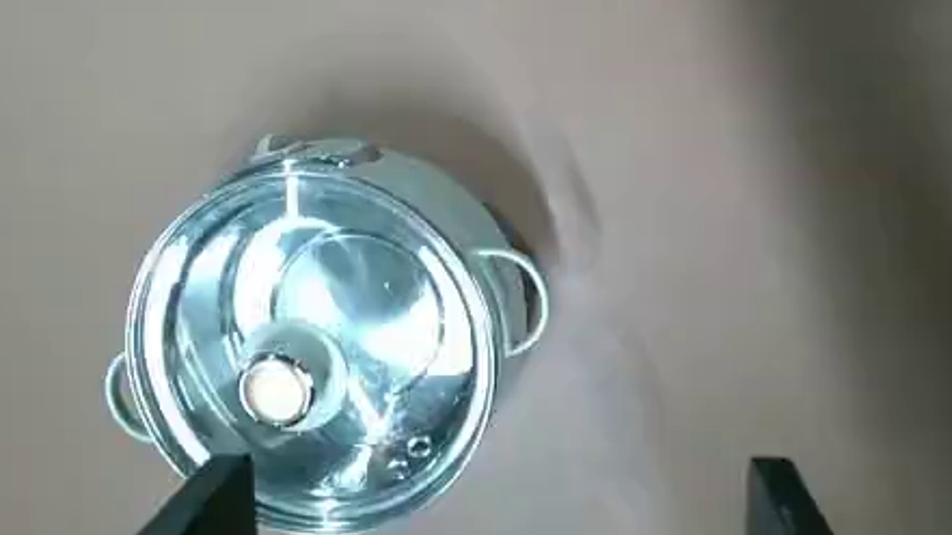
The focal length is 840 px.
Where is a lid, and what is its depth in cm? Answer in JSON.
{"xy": [311, 331], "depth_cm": 51.2}
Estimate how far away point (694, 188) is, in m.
0.63
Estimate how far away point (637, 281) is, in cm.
64.5
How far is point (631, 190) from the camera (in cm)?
63.7
